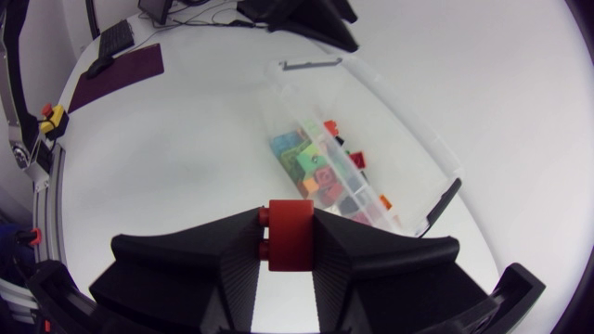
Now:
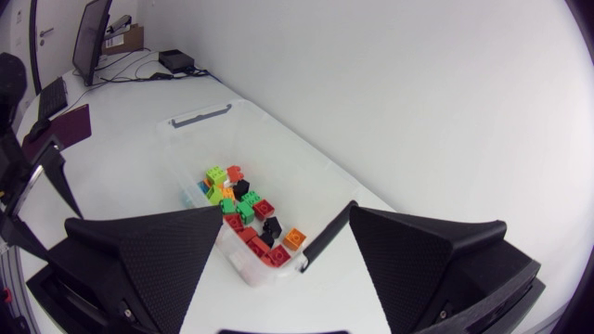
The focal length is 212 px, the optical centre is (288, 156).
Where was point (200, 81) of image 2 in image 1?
[283, 33]
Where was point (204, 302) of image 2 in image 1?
hidden
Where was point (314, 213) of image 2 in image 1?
[408, 183]
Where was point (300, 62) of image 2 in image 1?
[397, 31]
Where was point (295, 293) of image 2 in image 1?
hidden
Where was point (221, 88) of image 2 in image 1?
[306, 43]
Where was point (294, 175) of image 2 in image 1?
[398, 141]
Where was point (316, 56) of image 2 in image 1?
[415, 29]
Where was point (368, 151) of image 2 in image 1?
[450, 134]
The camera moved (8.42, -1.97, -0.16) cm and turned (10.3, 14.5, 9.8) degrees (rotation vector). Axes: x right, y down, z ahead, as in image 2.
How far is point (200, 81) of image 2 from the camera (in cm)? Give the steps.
In image 1: (283, 33)
Lens distortion: too large to triangulate
Estimated depth ≈ 81.2 cm
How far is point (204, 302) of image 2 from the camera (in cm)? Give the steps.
In image 1: hidden, so can't triangulate
Estimated depth ≈ 25.3 cm
